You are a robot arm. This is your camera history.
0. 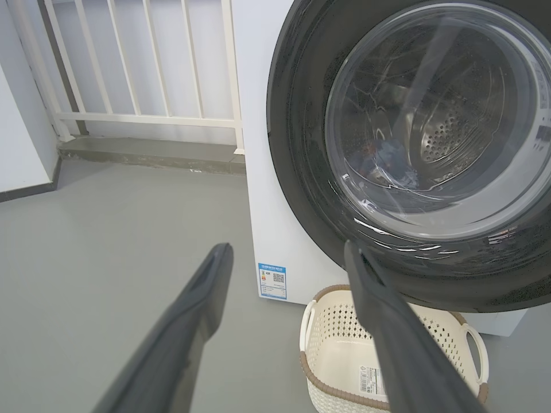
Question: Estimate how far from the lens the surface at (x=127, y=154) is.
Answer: 150.1 cm

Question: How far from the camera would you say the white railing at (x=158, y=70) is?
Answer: 129.6 cm

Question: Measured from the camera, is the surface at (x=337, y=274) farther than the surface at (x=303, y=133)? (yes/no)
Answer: yes

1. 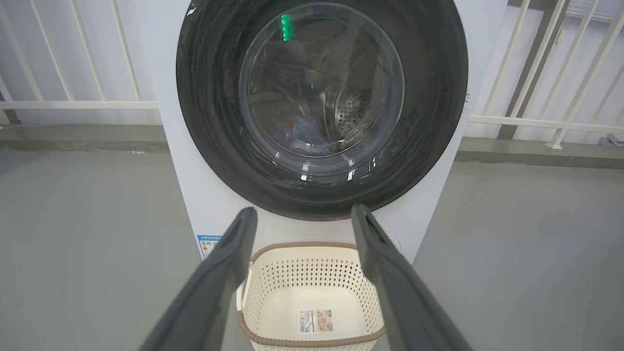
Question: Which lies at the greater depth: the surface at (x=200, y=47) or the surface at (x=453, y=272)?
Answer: the surface at (x=453, y=272)

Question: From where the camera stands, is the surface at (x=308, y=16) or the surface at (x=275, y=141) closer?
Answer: the surface at (x=308, y=16)

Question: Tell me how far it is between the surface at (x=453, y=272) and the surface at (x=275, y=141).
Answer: 59.0 cm

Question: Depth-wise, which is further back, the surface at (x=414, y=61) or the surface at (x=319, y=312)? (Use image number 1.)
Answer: the surface at (x=319, y=312)

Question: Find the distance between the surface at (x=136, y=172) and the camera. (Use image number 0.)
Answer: 143.7 cm

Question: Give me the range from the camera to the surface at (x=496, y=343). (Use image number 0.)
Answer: 54.2 cm

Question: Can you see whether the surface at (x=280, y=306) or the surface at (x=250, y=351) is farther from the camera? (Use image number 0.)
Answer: the surface at (x=280, y=306)

